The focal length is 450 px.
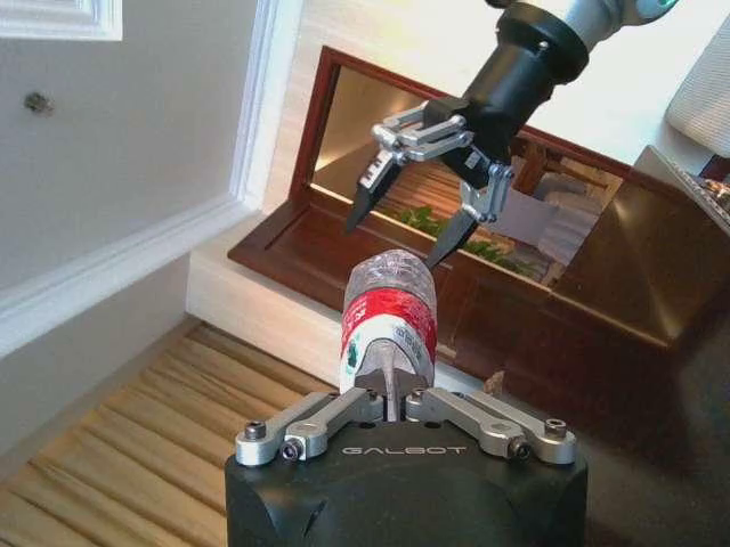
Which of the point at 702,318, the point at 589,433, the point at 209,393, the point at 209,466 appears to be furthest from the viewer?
the point at 209,393

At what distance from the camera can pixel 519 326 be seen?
2359 mm

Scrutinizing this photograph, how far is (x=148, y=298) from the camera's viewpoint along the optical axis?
2.279 meters

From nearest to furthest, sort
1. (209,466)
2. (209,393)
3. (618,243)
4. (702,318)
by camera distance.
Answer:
(702,318) < (618,243) < (209,466) < (209,393)

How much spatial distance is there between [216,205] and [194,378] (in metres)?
1.111

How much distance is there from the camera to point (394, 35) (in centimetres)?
238.8

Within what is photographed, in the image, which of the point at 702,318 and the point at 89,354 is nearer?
the point at 702,318

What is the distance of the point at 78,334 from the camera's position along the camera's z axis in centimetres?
191.5

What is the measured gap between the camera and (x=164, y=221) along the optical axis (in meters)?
2.520

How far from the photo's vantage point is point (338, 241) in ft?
8.442

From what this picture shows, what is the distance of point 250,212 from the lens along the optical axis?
299.2 centimetres

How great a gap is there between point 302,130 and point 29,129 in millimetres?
1507

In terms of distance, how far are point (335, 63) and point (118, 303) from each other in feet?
5.687

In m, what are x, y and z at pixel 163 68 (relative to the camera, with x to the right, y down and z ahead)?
(-0.920, -0.949, 2.019)

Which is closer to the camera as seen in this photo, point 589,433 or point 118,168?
point 589,433

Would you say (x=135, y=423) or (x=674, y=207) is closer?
(x=674, y=207)

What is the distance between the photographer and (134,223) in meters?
2.301

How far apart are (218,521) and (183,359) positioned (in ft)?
3.601

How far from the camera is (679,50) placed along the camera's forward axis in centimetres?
181.5

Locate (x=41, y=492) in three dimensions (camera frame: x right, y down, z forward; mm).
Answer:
(-1489, 988, 2035)

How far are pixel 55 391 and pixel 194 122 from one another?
4.810ft

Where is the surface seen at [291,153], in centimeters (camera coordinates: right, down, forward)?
(-48.6, -80.8, 289.9)

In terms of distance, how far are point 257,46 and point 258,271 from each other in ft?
4.345
